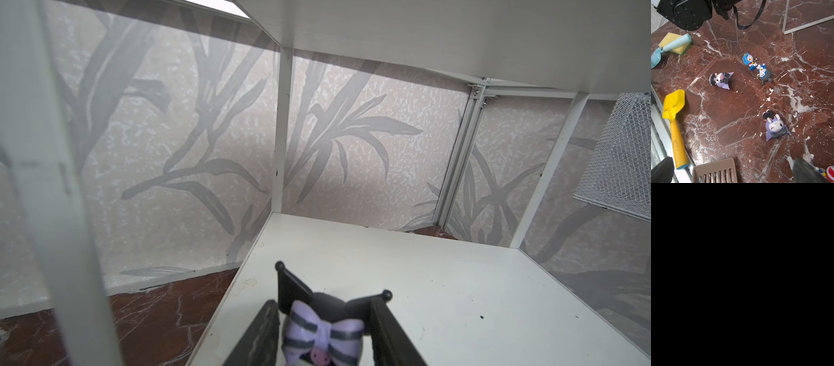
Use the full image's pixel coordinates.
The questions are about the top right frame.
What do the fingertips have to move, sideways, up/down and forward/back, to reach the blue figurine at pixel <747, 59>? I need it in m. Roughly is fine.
0.05 meters right, 0.01 meters up, 0.28 meters forward.

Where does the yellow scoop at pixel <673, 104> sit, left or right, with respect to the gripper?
Left.

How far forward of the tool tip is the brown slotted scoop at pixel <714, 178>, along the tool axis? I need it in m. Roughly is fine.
About 0.08 meters.

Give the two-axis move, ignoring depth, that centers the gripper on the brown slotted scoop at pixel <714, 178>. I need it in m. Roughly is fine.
0.03 meters left, 0.17 meters down.

